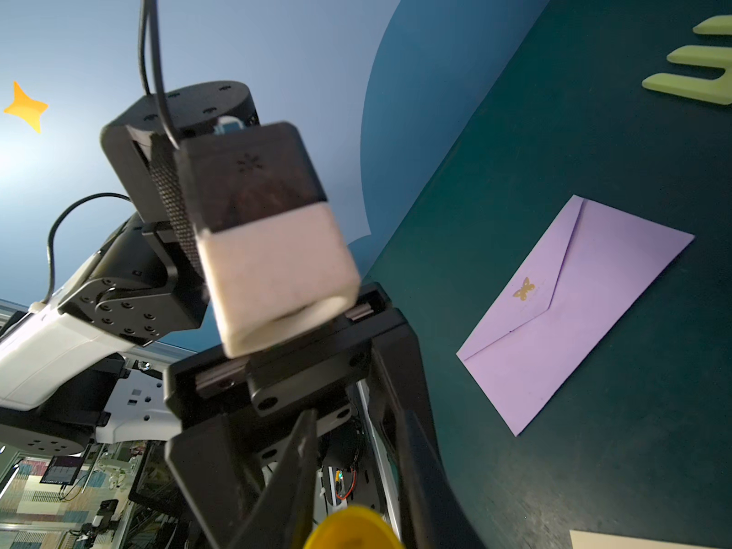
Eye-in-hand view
how far is the lilac envelope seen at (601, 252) off the gripper centerline, left or right?

Close to 24.0 centimetres to the right.

Give the along-axis distance from the fingertip plane to the lilac envelope.

Something like 20.8 centimetres.

